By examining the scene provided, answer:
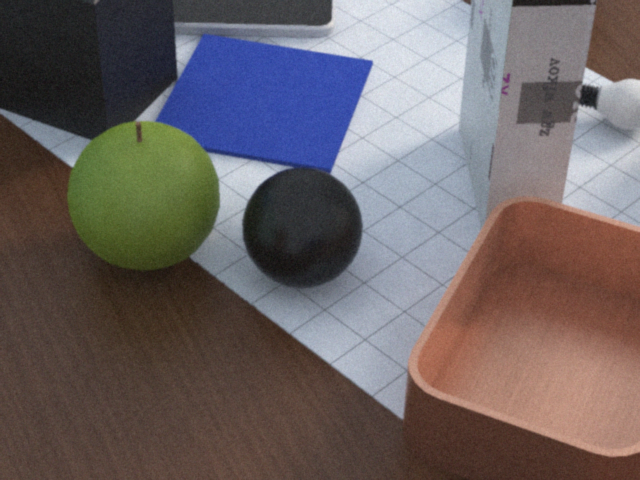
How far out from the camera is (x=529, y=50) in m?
0.639

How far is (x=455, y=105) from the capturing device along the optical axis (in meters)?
0.794

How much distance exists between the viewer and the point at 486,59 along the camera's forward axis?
2.258ft

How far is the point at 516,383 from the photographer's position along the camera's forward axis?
0.638m

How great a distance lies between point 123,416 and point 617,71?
366mm

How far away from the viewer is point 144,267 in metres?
0.671

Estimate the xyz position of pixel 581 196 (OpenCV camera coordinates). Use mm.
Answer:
(134, -22, 738)

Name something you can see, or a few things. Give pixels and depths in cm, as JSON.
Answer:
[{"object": "ball", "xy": [302, 227], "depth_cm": 64.6}]

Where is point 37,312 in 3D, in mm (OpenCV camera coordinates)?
(-132, 34, 671)

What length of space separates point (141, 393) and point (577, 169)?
267 millimetres

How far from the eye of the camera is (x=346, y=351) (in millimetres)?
655

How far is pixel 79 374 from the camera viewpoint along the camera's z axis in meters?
0.643

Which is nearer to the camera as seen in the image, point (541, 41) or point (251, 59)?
point (541, 41)

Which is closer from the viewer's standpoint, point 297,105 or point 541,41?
point 541,41

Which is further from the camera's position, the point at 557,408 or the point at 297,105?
the point at 297,105

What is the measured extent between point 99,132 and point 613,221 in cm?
27.4

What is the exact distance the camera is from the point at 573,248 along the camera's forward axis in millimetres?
678
